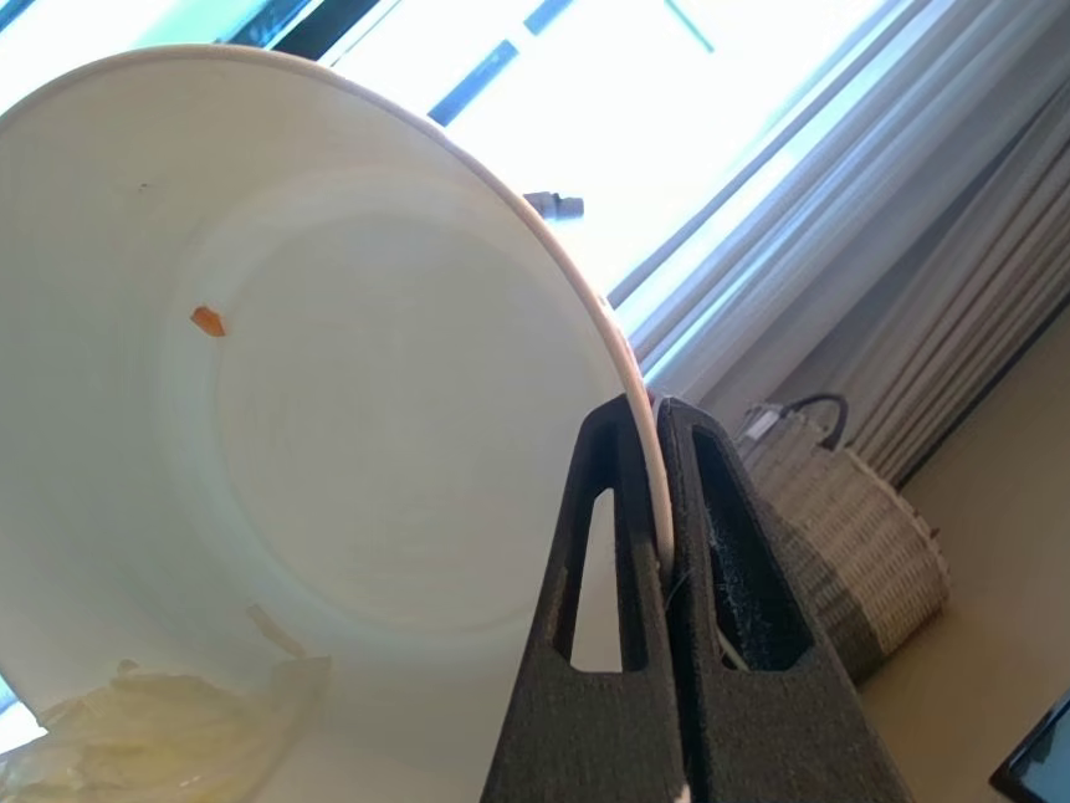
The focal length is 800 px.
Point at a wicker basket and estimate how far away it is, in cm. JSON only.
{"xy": [858, 542], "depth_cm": 122.3}
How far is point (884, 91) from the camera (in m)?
1.665
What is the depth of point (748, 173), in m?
1.691
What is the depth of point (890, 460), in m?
1.615
